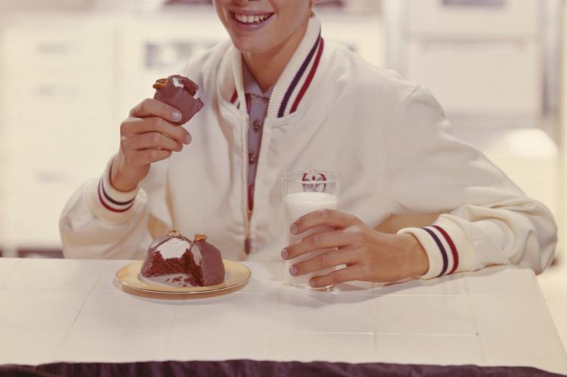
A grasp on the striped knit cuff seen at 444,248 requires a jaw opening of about 0.07 metres.
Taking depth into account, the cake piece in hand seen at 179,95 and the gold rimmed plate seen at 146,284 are 0.24 metres apart.
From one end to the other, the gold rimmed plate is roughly 0.15 metres.
